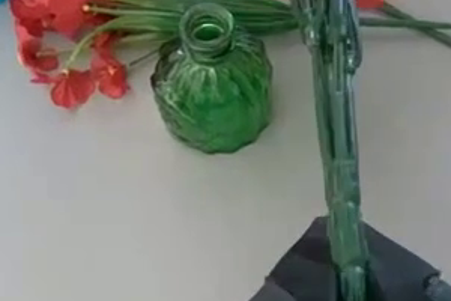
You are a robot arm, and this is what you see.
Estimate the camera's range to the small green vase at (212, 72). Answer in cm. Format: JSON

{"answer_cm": 24.3}

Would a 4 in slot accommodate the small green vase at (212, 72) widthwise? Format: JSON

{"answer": true}

